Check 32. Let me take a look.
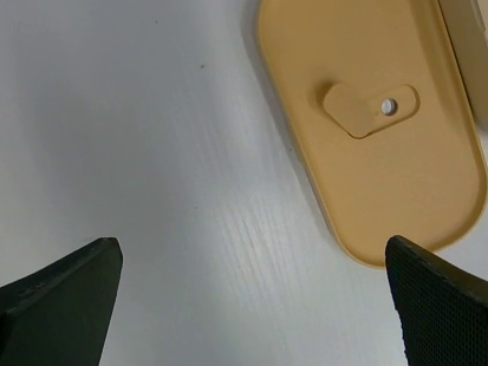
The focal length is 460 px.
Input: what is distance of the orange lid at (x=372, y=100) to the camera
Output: 26.5 cm
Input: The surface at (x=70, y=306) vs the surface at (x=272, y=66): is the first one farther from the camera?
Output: no
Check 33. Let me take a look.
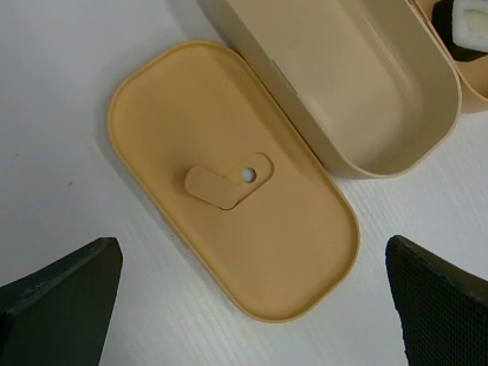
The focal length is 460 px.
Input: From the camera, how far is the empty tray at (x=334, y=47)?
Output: 32.1 cm
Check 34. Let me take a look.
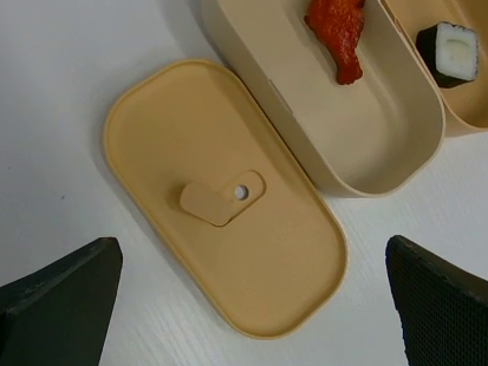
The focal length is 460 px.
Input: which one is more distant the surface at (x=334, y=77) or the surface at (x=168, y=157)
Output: the surface at (x=334, y=77)
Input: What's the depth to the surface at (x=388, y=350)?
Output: 33.6 cm
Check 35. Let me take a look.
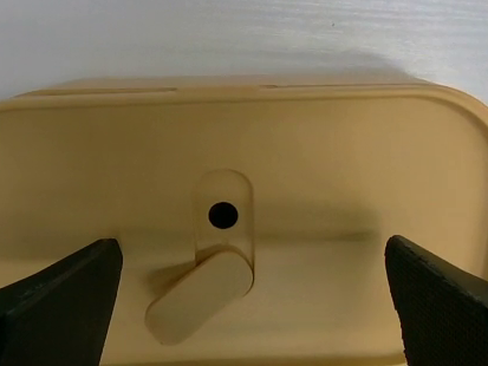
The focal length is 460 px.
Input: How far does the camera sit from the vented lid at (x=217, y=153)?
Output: 14.3 cm
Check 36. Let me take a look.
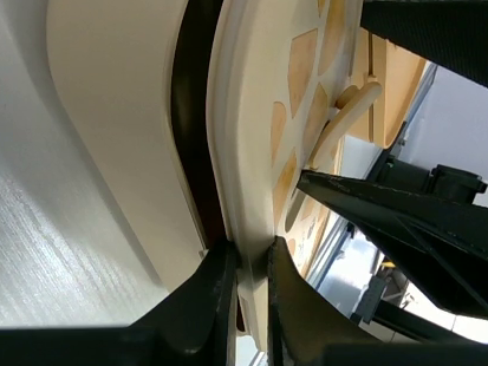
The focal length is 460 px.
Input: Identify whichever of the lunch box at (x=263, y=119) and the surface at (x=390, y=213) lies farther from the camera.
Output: the surface at (x=390, y=213)
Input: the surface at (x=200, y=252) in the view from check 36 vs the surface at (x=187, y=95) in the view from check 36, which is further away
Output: the surface at (x=200, y=252) in the view from check 36
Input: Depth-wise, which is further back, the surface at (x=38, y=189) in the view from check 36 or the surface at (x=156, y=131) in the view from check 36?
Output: the surface at (x=38, y=189) in the view from check 36
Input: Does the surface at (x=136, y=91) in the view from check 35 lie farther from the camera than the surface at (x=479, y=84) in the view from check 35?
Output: no
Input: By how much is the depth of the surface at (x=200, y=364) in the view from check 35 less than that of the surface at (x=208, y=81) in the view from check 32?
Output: 8.9 cm
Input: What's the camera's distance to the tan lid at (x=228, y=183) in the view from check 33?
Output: 28.9 cm
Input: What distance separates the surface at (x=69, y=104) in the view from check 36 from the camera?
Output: 11.7 cm
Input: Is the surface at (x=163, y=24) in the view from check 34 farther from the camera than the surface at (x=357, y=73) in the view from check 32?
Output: yes
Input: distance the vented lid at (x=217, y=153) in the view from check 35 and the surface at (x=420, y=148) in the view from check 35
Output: 6.3 cm
